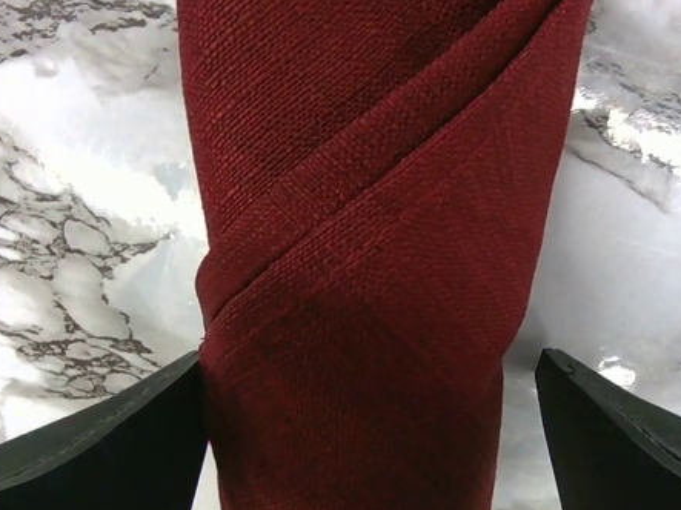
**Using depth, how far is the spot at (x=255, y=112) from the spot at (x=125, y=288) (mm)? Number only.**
81

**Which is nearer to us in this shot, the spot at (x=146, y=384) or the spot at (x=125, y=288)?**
spot at (x=146, y=384)

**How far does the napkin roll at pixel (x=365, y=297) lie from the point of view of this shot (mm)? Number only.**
103

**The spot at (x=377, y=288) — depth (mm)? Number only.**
103

